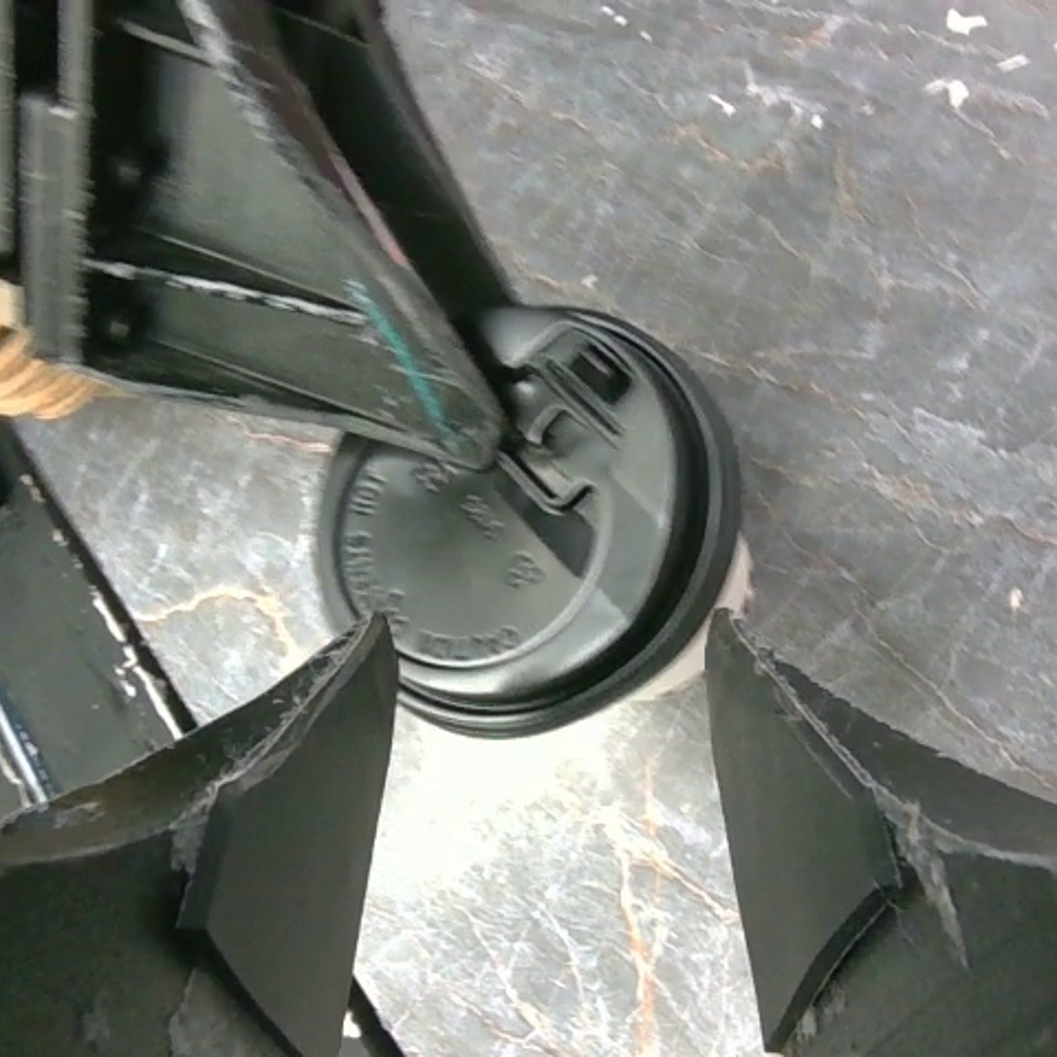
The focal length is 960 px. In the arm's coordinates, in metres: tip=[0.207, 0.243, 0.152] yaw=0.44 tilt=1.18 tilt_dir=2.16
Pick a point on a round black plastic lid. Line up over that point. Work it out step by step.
Round black plastic lid: pixel (540, 567)
Going straight down, the gripper lands at: (595, 656)
Offset right in the picture ≈ -0.012 m
Offset up in the picture ≈ 0.018 m
Picture right, in the arm's axes = (cos(yaw), sin(yaw)) = (cos(0.44), sin(0.44)) = (0.905, 0.426)
Picture up, in the arm's axes = (-sin(yaw), cos(yaw)) = (-0.426, 0.905)
Move = offset right × picture right + offset up × picture up = -0.012 × (0.905, 0.426) + 0.018 × (-0.426, 0.905) = (-0.019, 0.011) m
Goal = tip + move = (0.207, 0.243) + (-0.019, 0.011) = (0.188, 0.254) m
Distance to move = √((-0.019)² + 0.011²) = 0.022 m
Already lined up (within 0.02 m)? 0.022 ≥ 0.02, so no
